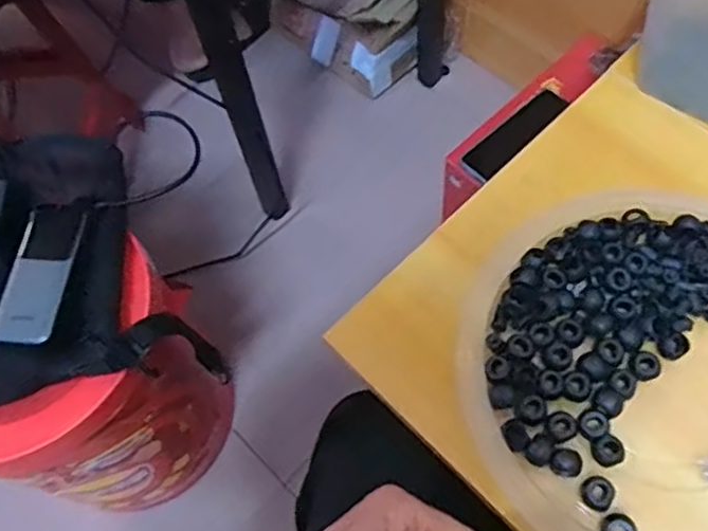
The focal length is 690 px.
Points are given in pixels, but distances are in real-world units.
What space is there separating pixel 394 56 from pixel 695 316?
2.484ft

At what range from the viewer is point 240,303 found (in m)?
1.029

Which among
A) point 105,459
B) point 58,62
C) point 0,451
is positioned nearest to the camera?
point 0,451

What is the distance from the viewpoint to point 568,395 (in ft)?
1.330

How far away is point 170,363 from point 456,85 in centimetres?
69.4

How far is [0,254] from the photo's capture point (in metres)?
0.632

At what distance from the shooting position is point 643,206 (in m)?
0.448

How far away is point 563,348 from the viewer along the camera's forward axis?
1.368 ft

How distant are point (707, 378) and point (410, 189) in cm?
71.5

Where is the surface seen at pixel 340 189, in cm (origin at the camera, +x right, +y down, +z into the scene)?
(-2.1, -12.0, 108.2)

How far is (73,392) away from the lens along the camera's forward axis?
0.594 m

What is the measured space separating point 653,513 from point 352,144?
0.815m

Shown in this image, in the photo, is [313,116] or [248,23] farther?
[248,23]

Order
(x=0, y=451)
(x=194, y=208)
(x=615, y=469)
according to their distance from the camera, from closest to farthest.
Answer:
1. (x=615, y=469)
2. (x=0, y=451)
3. (x=194, y=208)

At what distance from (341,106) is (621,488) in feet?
2.819

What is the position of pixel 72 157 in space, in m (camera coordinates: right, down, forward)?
(-0.282, -0.110, 0.696)

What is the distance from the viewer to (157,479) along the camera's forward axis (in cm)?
79.8

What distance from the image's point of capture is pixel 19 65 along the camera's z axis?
0.955 m

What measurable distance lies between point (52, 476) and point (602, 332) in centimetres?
51.4

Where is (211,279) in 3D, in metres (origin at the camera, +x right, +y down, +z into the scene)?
(-0.208, 0.019, 1.018)

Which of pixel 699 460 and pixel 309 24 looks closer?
pixel 699 460

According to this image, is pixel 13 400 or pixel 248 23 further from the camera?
pixel 248 23

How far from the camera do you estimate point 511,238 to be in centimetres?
44.2
